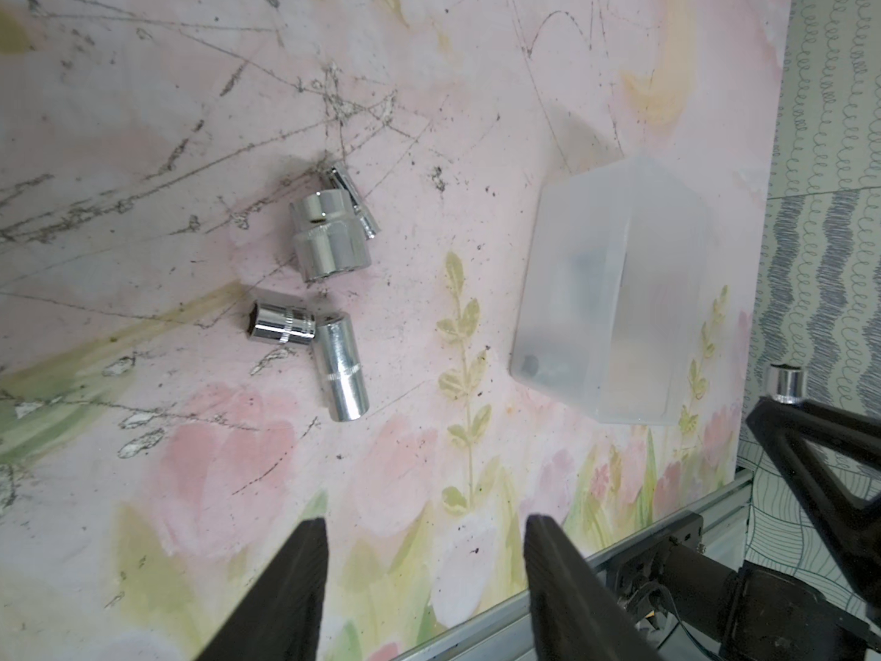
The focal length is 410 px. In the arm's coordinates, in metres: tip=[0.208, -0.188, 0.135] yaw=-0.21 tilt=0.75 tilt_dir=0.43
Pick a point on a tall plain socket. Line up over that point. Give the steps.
Tall plain socket: pixel (333, 345)
Where the gripper would land: (271, 415)
Gap right in the image ≈ 0.022 m
Gap up in the image ≈ 0.031 m
Image right, in the arm's axes = (cos(yaw), sin(yaw)) = (cos(-0.21), sin(-0.21)) = (0.978, -0.208)
Image up, in the arm's axes = (-sin(yaw), cos(yaw)) = (0.208, 0.978)
Move = gap right × image right + gap up × image up = 0.022 × (0.978, -0.208) + 0.031 × (0.208, 0.978) = (0.028, 0.026) m
New position = tip + move = (0.208, -0.188) + (0.028, 0.026) = (0.236, -0.162) m
Length of the move = √(0.028² + 0.026²) = 0.038 m
Lined up already (within 0.02 m)? 0.038 ≥ 0.02, so no
